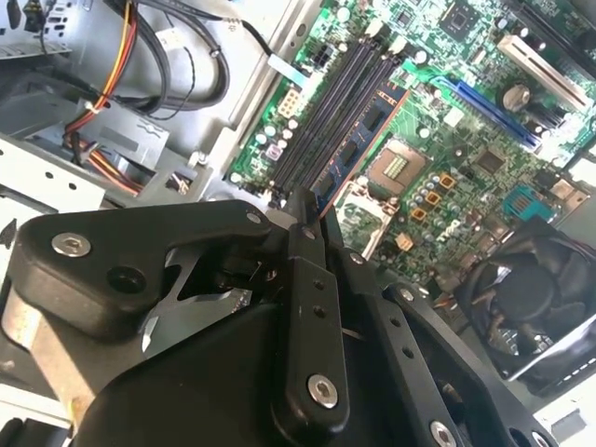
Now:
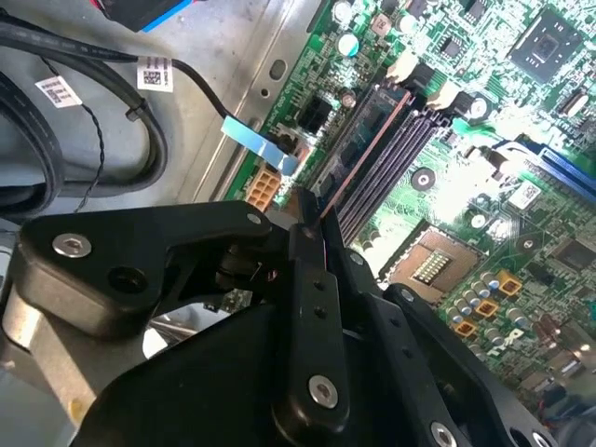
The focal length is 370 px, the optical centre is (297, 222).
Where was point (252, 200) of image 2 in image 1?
[283, 111]
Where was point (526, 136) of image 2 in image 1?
[452, 75]
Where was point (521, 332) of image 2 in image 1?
[458, 222]
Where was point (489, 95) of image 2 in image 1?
[427, 48]
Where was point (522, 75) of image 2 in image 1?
[447, 37]
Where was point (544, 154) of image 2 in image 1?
[463, 88]
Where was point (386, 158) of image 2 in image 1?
[366, 86]
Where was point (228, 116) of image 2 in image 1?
[272, 54]
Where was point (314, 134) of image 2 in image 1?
[322, 70]
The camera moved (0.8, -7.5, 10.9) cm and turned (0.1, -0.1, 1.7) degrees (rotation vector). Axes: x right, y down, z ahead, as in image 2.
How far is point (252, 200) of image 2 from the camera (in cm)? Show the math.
Same point in image 1: (283, 111)
Lens distortion: small
Corrected for the turn = (283, 111) rotated by (-0.1, 0.1, -1.7) degrees = (280, 112)
Parallax in y = 112 - 200 = -88 px
Pixels from centre = 112 - 222 = -110 px
Depth = (focal length * move down - pixels from centre * move ahead) / parallax = (370 * (-7.5) - (-110) * 10.9) / (-88) = (-2775 - (-1199)) / (-88) = -1576 / (-88) = 17.9 cm
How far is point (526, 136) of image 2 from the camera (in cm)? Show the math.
Same point in image 1: (452, 75)
Lens distortion: small
Corrected for the turn = (452, 75) rotated by (-0.1, 0.1, -1.7) degrees = (448, 71)
Parallax in x = 448 - 526 = -78 px
Pixels from centre = 448 - 297 = 151 px
Depth = (focal length * move right - pixels from centre * move ahead) / parallax = (370 * 0.8 - 151 * 10.9) / (-78) = (296 - 1645.9) / (-78) = -1349.9 / (-78) = 17.3 cm
